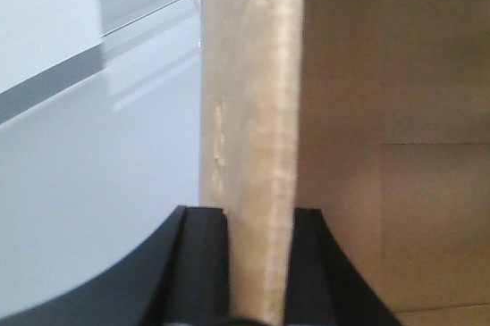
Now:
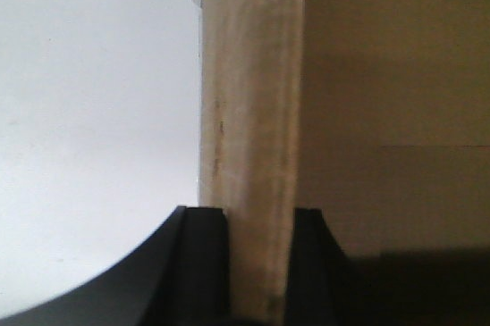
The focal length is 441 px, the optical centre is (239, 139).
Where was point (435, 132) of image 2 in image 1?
[434, 133]
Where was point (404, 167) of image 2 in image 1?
[402, 168]
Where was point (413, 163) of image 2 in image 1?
[411, 164]
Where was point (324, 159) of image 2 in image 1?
[322, 160]
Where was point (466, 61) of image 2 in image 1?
[464, 62]
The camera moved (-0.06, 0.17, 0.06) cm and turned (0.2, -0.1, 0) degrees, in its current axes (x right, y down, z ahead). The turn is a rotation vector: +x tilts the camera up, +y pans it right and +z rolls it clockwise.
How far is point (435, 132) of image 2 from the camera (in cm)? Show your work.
Match in image 1: (434, 133)
Lens distortion: small
With the camera's turn undone = (434, 133) rotated by (-0.2, 0.1, 0) degrees = (435, 135)
Shift in y = 135 - 132 = 3 px, too small to triangulate
Estimated depth: about 34.5 cm
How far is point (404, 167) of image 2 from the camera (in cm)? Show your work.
Match in image 1: (402, 168)
Lens distortion: small
With the camera's turn undone = (402, 168) rotated by (-0.2, 0.1, 0) degrees = (403, 170)
Shift in y = 170 - 167 = 3 px, too small to triangulate
Estimated depth: about 34.1 cm
